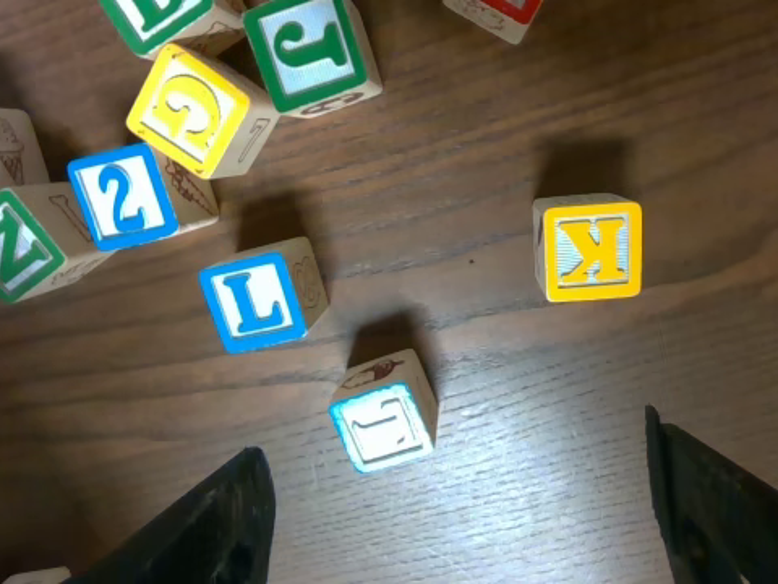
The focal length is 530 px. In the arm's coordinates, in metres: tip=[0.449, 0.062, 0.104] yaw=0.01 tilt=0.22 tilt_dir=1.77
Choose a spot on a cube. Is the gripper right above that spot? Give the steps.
Cube: at (585, 224)
Spot straight below the gripper: (458, 320)
Gap right in the picture ≈ 0.039 m
Gap up in the picture ≈ 0.040 m
Picture right, in the arm's axes = (cos(yaw), sin(yaw)) = (cos(0.01), sin(0.01)) = (1.000, 0.010)
Picture up, in the arm's axes = (-sin(yaw), cos(yaw)) = (-0.010, 1.000)
Move = gap right · picture right + gap up · picture up = 0.039 · (1.000, 0.010) + 0.040 · (-0.010, 1.000) = (0.039, 0.040) m
Target = tip + move = (0.449, 0.062) + (0.039, 0.040) = (0.488, 0.102) m
Distance to move = √(0.039² + 0.040²) = 0.056 m
Lined up (within 0.02 m)? 0.056 ≥ 0.02, so no
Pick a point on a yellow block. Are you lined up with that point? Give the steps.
Yellow block: at (188, 111)
Spot straight below the gripper: (458, 320)
Gap right in the picture ≈ -0.082 m
Gap up in the picture ≈ 0.073 m
Picture right, in the arm's axes = (cos(yaw), sin(yaw)) = (cos(0.01), sin(0.01)) = (1.000, 0.010)
Picture up, in the arm's axes = (-sin(yaw), cos(yaw)) = (-0.010, 1.000)
Move = gap right · picture right + gap up · picture up = -0.082 · (1.000, 0.010) + 0.073 · (-0.010, 1.000) = (-0.083, 0.072) m
Target = tip + move = (0.449, 0.062) + (-0.083, 0.072) = (0.366, 0.134) m
Distance to move = √((-0.083)² + 0.072²) = 0.110 m
Lined up (within 0.02 m)? 0.110 ≥ 0.02, so no
